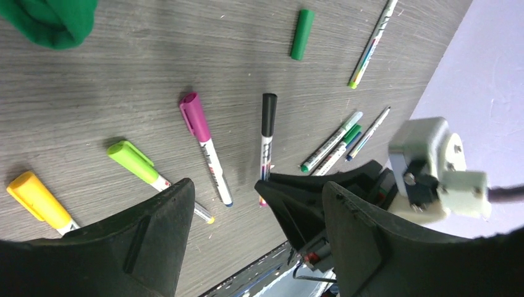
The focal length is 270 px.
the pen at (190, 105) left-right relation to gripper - Left
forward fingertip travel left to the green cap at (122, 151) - 0.025 m
